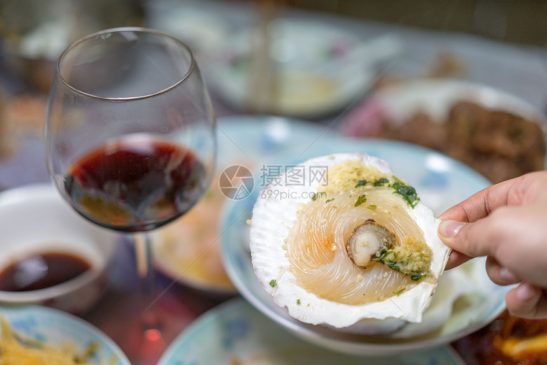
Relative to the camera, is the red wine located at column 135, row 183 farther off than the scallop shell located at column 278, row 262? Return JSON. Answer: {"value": true}
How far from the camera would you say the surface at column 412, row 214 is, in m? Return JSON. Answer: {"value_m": 0.350}
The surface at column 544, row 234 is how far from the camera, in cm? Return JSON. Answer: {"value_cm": 33.5}
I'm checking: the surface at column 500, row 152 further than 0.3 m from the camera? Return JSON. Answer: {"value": true}
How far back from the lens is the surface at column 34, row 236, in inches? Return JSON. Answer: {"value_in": 22.7}
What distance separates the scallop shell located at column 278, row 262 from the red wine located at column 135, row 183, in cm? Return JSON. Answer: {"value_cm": 13.2}
